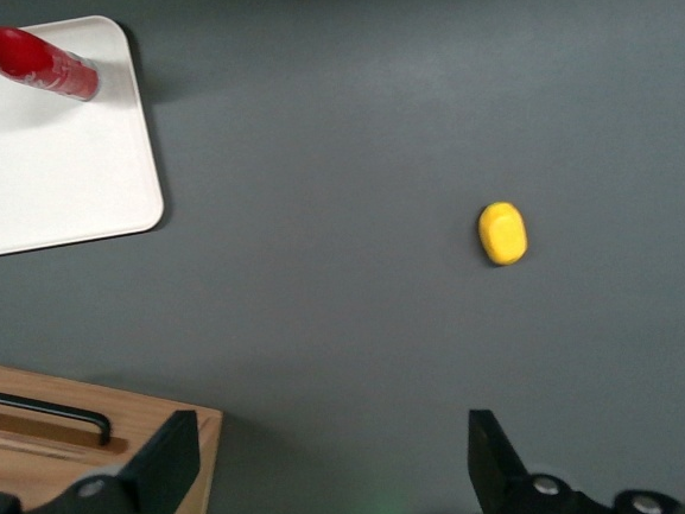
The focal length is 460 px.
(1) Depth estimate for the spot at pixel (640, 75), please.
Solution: Close to 57.9 centimeters.
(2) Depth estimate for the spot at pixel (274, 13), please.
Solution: Close to 57.3 centimeters.
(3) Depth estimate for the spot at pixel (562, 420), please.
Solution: Close to 65.2 centimeters.
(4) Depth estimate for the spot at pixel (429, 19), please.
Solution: Close to 57.2 centimeters.
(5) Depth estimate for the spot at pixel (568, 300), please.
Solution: Close to 62.5 centimeters.
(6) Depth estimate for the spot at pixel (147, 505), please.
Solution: Close to 10.9 centimeters.
